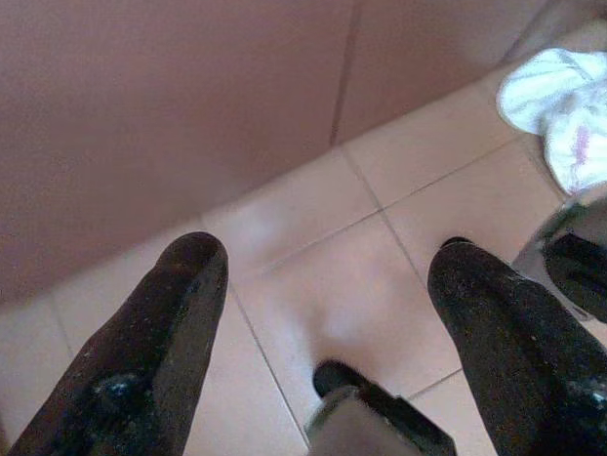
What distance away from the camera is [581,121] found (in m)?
0.701

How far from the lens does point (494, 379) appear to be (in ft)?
0.243

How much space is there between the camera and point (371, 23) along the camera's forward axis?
409mm

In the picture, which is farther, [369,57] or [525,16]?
[525,16]

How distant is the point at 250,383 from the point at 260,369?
2.7cm

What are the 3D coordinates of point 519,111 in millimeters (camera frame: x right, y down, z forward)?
(409, -220, 736)

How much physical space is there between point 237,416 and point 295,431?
3.79 inches

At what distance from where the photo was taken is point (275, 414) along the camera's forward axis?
633 mm

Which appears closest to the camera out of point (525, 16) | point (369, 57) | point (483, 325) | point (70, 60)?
point (483, 325)

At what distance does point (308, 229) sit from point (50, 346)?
473mm

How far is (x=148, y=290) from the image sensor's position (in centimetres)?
7.2

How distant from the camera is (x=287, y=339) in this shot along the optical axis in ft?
2.154

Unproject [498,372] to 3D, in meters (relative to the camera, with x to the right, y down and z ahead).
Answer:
(0.036, 0.027, 0.072)

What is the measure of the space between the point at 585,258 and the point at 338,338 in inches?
17.26

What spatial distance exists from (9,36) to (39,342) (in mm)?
577

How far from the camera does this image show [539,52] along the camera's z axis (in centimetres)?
74.9

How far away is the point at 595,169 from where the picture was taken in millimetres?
703

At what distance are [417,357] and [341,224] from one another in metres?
0.254

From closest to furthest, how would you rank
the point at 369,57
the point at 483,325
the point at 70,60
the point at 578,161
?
1. the point at 483,325
2. the point at 70,60
3. the point at 369,57
4. the point at 578,161

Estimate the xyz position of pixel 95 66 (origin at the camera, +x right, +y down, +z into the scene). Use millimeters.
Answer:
(-154, -119, 286)

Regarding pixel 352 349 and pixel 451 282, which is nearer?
pixel 451 282

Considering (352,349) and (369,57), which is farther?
(352,349)

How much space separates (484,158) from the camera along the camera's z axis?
703 mm
